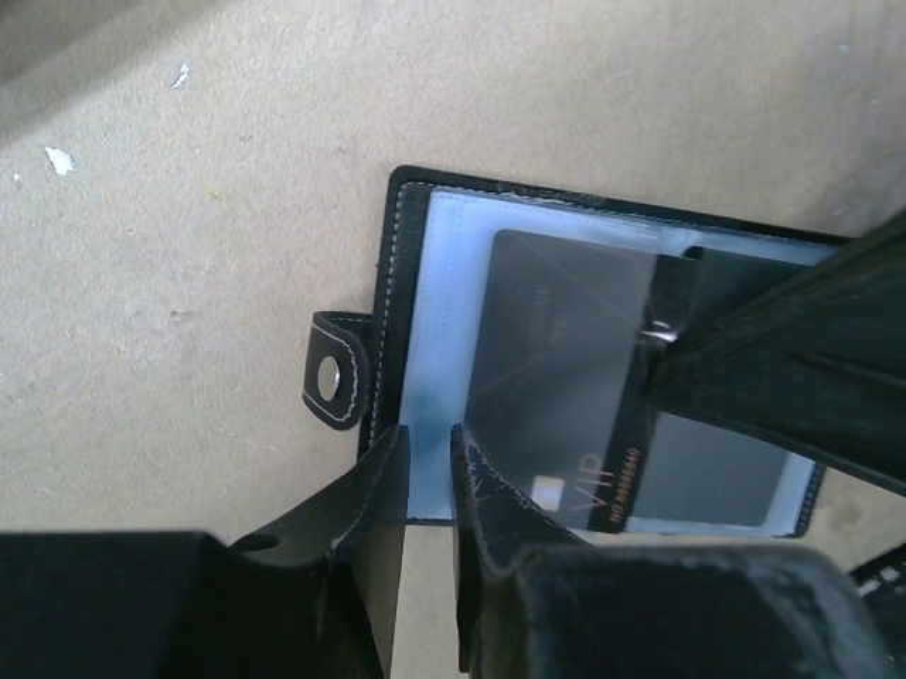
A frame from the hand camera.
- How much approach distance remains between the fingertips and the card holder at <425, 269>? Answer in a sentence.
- The remaining forward travel before the fingers are even with the card holder at <425, 269> is 1.4 inches.
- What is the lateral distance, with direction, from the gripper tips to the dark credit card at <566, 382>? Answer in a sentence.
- The off-center distance of the dark credit card at <566, 382> from the gripper centerline is 1.5 inches right.
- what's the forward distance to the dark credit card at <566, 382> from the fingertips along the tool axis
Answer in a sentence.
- In the gripper's forward direction, the gap from the tips to the dark credit card at <566, 382> measures 0.7 inches.
